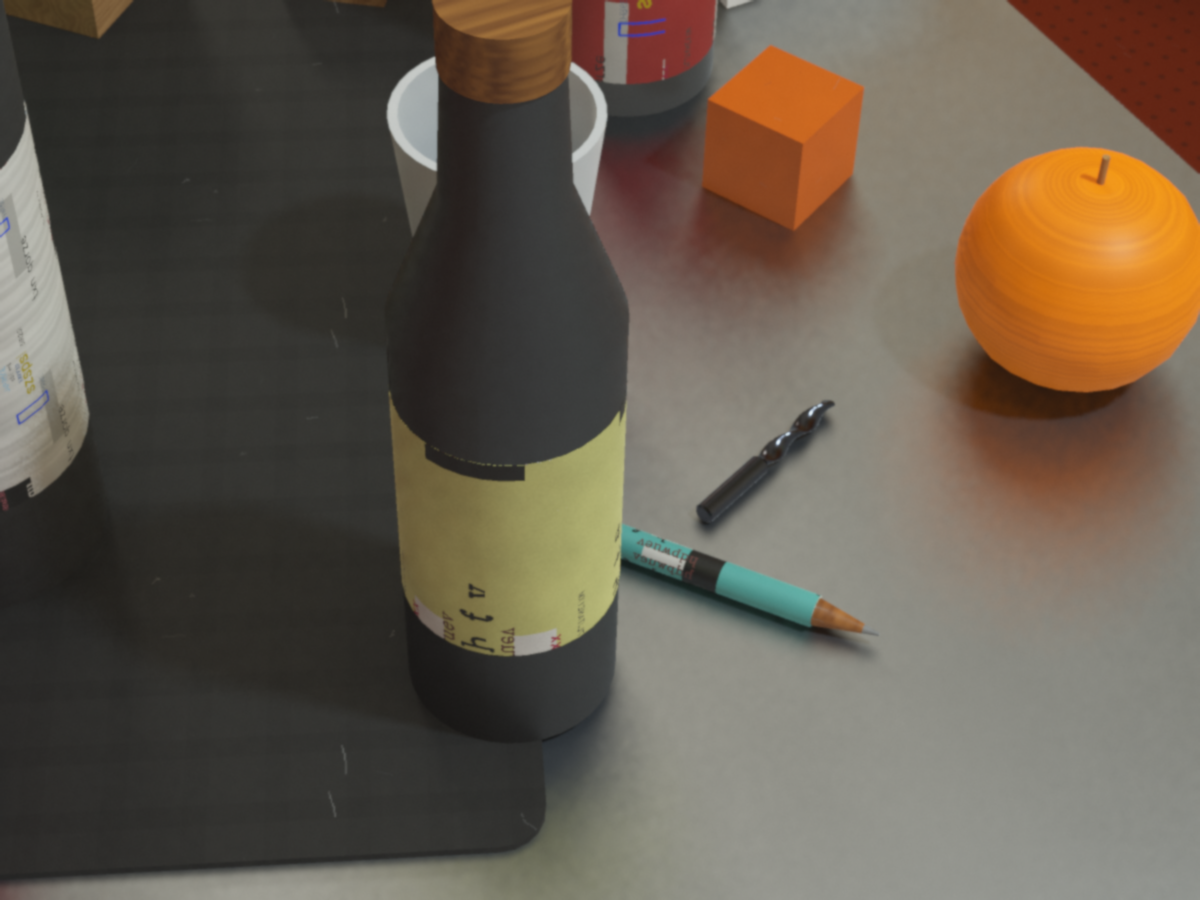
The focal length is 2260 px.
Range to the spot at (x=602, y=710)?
Roughly 64.5 centimeters
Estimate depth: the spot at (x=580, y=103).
Roughly 70.4 centimeters
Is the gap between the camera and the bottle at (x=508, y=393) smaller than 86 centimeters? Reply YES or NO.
YES
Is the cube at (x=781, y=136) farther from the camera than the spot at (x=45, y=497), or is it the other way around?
The cube at (x=781, y=136)
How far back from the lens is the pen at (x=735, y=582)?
Roughly 66.7 centimeters
